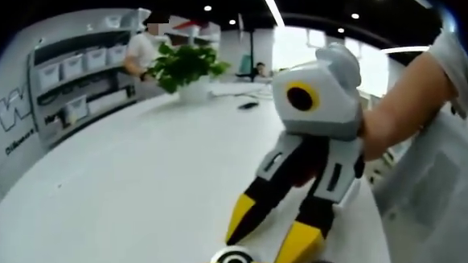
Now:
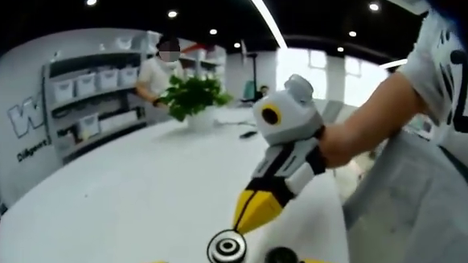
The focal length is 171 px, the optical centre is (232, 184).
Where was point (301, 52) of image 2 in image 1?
[300, 31]
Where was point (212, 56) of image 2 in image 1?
[206, 33]
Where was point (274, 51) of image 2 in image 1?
[271, 28]
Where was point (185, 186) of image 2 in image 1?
[173, 167]
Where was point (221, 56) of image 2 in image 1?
[215, 33]
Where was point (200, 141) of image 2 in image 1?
[193, 113]
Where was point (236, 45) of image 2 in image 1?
[232, 22]
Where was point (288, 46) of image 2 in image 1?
[286, 24]
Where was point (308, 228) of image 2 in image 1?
[343, 225]
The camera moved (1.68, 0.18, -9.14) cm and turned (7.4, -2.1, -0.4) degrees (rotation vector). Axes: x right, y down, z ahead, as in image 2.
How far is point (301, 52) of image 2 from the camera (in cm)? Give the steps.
Same point in image 1: (300, 31)
Lens distortion: too large to triangulate
Depth ≈ 336.2 cm
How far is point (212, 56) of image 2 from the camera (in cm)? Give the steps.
Same point in image 1: (206, 33)
Lens distortion: too large to triangulate
Depth ≈ 327.0 cm
